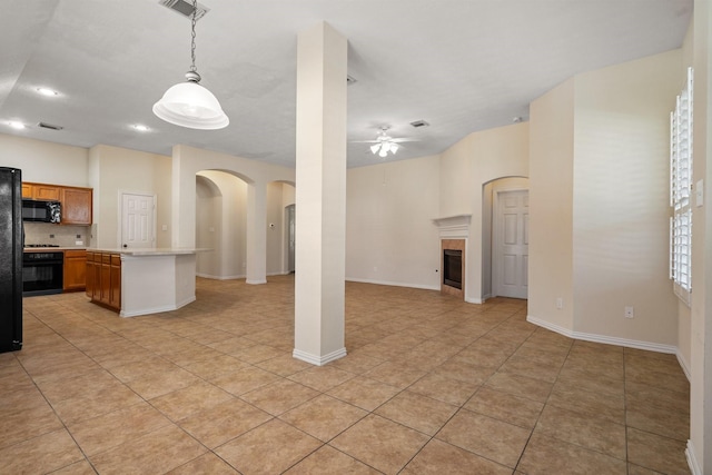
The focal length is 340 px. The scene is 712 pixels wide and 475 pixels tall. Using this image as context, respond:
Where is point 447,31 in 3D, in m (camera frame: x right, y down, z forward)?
(0.92, -2.07, 3.40)

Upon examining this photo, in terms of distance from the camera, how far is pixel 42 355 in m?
3.39

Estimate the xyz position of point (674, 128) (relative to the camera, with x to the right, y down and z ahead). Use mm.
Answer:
(3233, -1106, 3432)

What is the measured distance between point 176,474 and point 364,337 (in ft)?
8.53

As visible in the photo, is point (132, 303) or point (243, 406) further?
point (132, 303)

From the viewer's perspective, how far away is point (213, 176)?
9.91 metres

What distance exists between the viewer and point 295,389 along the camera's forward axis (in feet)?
8.77

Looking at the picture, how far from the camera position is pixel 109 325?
14.9ft

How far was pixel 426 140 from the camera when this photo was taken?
7.12 meters

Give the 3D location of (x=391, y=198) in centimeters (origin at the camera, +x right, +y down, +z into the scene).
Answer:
(94, -104, 903)

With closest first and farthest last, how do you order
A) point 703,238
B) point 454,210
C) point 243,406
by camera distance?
point 703,238, point 243,406, point 454,210

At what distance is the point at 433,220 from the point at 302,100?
5.27 metres

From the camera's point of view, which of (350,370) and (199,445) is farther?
(350,370)

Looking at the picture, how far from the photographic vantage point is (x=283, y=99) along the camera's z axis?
5.16 m

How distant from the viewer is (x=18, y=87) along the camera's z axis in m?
4.71

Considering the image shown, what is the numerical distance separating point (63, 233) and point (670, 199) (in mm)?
10759

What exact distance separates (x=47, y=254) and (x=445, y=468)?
847 cm

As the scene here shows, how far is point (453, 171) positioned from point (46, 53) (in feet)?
22.0

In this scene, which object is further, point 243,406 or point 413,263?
point 413,263

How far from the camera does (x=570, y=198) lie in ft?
13.9

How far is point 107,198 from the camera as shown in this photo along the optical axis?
25.2 feet

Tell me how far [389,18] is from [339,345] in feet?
10.5

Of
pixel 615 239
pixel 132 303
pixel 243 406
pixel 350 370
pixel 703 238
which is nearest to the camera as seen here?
pixel 703 238
